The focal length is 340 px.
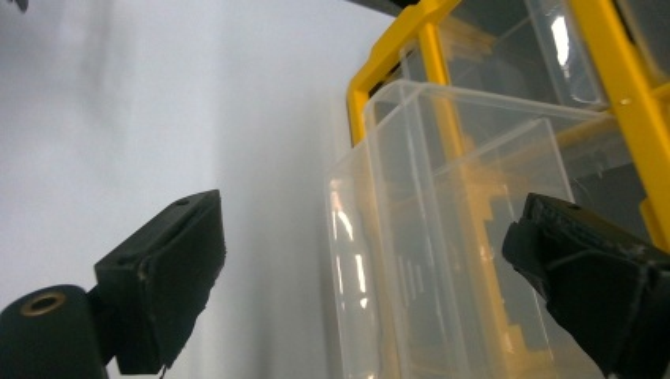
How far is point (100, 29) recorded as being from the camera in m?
0.261

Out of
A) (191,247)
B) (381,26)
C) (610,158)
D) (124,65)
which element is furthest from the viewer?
(381,26)

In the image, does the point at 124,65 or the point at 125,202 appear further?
the point at 124,65

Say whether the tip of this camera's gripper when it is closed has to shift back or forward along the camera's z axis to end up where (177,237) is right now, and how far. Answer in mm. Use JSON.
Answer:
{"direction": "back", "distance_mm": 41}

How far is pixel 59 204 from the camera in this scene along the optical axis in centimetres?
21.5

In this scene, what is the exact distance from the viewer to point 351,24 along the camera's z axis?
0.391 metres

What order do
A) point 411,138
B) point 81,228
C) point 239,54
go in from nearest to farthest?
1. point 411,138
2. point 81,228
3. point 239,54

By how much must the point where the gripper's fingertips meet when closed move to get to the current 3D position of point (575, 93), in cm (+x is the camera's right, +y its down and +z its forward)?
(10.2, -5.0, 4.4)

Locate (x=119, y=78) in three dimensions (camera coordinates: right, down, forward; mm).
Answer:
(-161, -83, 256)

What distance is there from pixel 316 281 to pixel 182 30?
9.48 inches

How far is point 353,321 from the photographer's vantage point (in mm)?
151

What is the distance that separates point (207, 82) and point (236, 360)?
217mm

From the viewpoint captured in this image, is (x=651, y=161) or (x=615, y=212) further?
(x=615, y=212)

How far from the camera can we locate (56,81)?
0.774 feet

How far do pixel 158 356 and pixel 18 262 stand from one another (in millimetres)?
201

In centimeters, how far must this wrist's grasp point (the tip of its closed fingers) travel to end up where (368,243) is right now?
4.6

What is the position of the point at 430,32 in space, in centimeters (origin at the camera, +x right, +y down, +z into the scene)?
(7.1, -11.5, 25.1)

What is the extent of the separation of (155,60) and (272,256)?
18.2 centimetres

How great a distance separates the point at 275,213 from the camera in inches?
11.02

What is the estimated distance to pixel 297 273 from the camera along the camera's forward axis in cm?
27.3

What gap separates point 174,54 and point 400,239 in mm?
255

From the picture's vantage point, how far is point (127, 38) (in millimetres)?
268

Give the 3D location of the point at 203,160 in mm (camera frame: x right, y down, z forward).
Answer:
(-102, -22, 266)

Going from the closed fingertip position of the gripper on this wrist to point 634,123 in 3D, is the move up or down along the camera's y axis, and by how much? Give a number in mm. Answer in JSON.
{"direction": "up", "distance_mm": 33}

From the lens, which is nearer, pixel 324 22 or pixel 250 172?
pixel 250 172

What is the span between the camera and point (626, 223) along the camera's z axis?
0.154 m

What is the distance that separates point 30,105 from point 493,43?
0.988 ft
